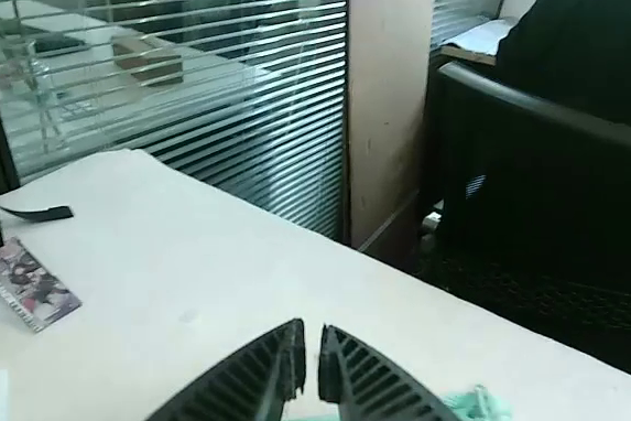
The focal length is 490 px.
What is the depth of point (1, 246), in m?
0.47
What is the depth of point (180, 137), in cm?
92.1
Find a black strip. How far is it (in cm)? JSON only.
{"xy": [39, 214], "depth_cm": 55.6}
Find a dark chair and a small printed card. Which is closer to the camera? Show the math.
Dark chair: pixel (567, 212), depth ≈ 60.8 cm
Small printed card: pixel (28, 292), depth ≈ 45.3 cm
Comparison: 45.3 < 60.8
Closer: small printed card
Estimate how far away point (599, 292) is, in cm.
66.7
